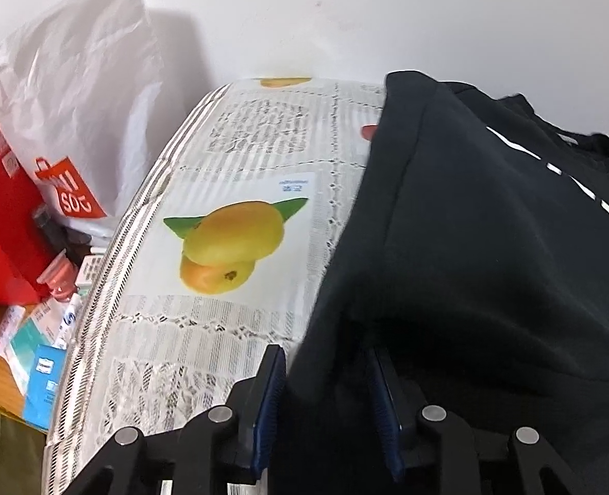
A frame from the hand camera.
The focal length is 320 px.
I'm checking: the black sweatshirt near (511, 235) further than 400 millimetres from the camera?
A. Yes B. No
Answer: B. No
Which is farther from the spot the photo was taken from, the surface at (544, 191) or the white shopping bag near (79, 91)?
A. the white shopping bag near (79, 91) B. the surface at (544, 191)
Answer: A. the white shopping bag near (79, 91)
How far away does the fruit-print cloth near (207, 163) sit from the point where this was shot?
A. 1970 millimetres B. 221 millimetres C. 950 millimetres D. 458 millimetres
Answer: B. 221 millimetres
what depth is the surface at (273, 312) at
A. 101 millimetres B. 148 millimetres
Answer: B. 148 millimetres
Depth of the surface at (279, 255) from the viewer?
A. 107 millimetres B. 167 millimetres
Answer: B. 167 millimetres
